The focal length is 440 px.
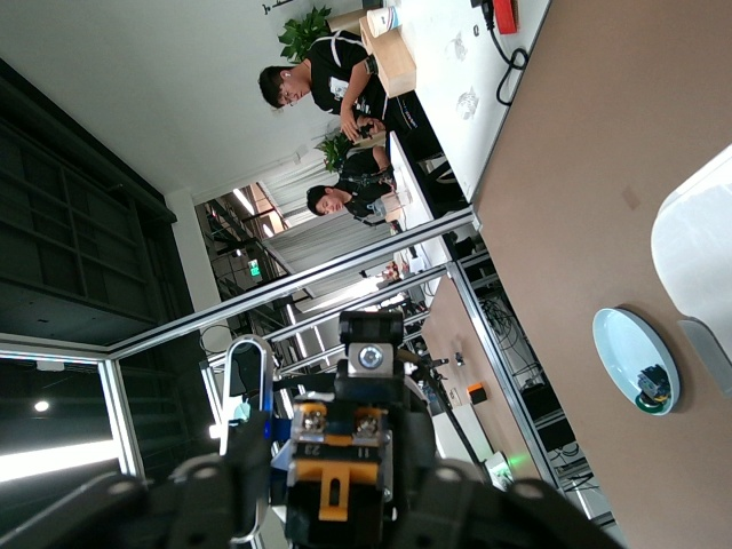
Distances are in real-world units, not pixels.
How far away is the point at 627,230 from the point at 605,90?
19.9 centimetres

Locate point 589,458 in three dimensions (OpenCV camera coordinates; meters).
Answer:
(0.569, 0.469, 1.132)

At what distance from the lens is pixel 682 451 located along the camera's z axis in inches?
27.93

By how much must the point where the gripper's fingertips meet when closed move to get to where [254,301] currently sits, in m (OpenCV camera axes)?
(-0.321, 0.013, 1.119)

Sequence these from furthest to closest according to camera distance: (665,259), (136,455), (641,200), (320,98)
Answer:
(320,98) > (136,455) > (641,200) > (665,259)

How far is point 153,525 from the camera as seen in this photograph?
10.3 cm

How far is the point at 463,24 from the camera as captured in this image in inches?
35.76

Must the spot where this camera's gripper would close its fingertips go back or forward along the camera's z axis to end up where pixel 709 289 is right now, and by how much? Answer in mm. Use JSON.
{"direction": "forward", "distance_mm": 148}

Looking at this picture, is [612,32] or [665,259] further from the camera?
[612,32]

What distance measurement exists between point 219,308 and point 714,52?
1.196 meters

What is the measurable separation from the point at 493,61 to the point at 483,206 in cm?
44.1

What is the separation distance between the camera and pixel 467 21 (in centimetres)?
88.6

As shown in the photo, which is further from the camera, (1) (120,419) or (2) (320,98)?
(2) (320,98)

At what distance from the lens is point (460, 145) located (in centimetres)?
121.3

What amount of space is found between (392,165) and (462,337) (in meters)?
1.059

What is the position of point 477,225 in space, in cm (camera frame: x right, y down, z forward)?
(32.2, -15.0, 131.4)

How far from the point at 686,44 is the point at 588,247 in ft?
1.231

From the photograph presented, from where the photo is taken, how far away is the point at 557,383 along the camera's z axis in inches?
45.80

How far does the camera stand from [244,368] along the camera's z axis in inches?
11.17

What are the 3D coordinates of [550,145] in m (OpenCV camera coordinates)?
(0.313, -0.225, 0.759)

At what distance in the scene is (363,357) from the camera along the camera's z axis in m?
0.162

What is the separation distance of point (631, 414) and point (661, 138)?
21.68 inches

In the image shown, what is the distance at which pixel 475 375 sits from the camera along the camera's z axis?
7.718 ft

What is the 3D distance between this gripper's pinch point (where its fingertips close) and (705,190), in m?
0.286

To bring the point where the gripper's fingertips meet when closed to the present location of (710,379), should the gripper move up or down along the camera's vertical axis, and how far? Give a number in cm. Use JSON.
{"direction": "down", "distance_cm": 7.7}

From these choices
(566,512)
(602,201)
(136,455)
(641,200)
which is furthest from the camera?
(136,455)

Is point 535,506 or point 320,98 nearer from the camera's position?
point 535,506
